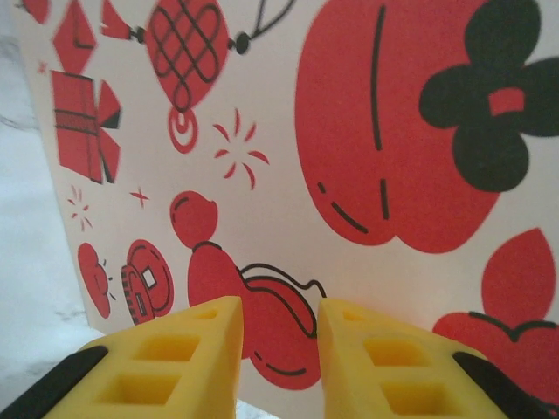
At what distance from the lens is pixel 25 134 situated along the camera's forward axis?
6.83 inches

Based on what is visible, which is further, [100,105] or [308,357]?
[100,105]

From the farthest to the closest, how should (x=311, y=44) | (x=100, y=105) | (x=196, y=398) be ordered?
(x=100, y=105), (x=311, y=44), (x=196, y=398)

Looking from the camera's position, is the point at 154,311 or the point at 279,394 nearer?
the point at 279,394

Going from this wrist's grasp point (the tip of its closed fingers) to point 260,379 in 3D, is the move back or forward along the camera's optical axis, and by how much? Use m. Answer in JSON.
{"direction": "forward", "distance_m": 0.019}

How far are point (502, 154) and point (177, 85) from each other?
86 millimetres

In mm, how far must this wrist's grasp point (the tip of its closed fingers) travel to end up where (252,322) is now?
16

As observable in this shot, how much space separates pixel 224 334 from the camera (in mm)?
72

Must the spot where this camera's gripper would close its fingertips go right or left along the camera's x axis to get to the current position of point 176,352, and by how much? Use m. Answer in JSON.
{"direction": "left", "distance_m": 0.023}

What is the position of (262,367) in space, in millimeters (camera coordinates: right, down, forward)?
(-5, 52, 112)

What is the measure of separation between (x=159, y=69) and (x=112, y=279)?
0.108m

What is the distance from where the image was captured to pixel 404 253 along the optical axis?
2.83 inches

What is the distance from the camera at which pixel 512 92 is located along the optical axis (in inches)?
2.17

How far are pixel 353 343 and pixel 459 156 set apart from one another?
41 mm

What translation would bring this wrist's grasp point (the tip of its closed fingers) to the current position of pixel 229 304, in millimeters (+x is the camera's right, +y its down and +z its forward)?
(-13, -6, -11)

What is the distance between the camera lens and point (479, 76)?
0.187 feet

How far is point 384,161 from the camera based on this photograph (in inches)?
2.75

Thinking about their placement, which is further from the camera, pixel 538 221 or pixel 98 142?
pixel 98 142

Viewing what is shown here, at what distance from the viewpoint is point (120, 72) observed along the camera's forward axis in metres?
0.120

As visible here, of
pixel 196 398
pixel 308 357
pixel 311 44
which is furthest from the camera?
pixel 308 357

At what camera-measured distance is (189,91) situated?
9.9 centimetres

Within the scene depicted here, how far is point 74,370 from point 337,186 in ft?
0.201

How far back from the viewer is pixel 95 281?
17.9 cm

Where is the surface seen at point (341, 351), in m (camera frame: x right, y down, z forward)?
(0.012, 0.027, 0.065)

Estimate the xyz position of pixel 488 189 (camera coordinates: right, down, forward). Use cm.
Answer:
(3.8, -0.3, 6.2)

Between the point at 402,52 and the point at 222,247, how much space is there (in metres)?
0.072
